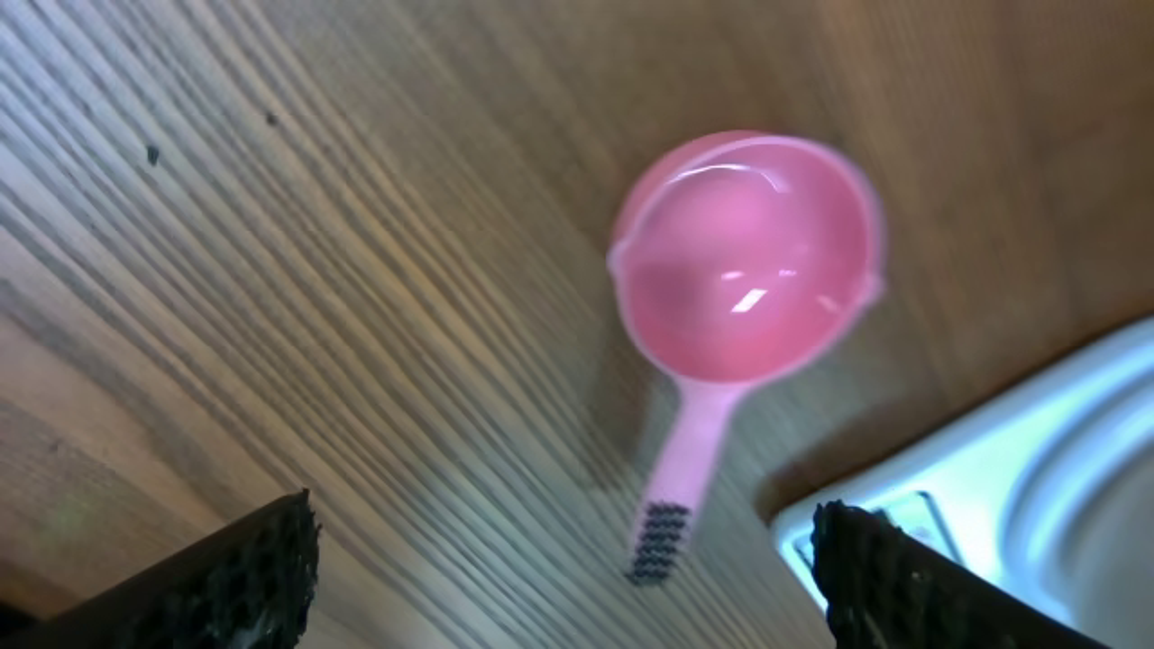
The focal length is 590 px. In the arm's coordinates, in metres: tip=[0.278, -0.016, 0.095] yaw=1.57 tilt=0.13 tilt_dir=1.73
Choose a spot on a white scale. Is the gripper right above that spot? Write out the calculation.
White scale: at (1019, 489)
Going straight down, the gripper lands at: (533, 291)
Gap right in the image: about 0.186 m
Gap up in the image: about -0.080 m
Image right, in the arm's axes = (cos(yaw), sin(yaw)) = (cos(1.57), sin(1.57)) = (0.001, 1.000)
Image up, in the arm's axes = (-sin(yaw), cos(yaw)) = (-1.000, 0.001)
Move = gap right * image right + gap up * image up = 0.186 * (0.001, 1.000) + (-0.080) * (-1.000, 0.001) = (0.080, 0.186) m
Goal = tip + move = (0.278, -0.016) + (0.080, 0.186) = (0.358, 0.170) m
Distance to move = sqrt(0.080^2 + 0.186^2) = 0.202 m
Lined up (within 0.02 m)? 0.202 >= 0.02, so no
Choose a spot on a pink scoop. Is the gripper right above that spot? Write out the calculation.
Pink scoop: at (747, 235)
Going straight down, the gripper lands at: (533, 291)
Gap right in the image: about 0.068 m
Gap up in the image: about 0.019 m
Image right, in the arm's axes = (cos(yaw), sin(yaw)) = (cos(1.57), sin(1.57)) = (0.001, 1.000)
Image up, in the arm's axes = (-sin(yaw), cos(yaw)) = (-1.000, 0.001)
Move = gap right * image right + gap up * image up = 0.068 * (0.001, 1.000) + 0.019 * (-1.000, 0.001) = (-0.019, 0.068) m
Goal = tip + move = (0.278, -0.016) + (-0.019, 0.068) = (0.259, 0.052) m
Distance to move = sqrt((-0.019)^2 + 0.068^2) = 0.071 m
Lined up (within 0.02 m)? 0.071 >= 0.02, so no
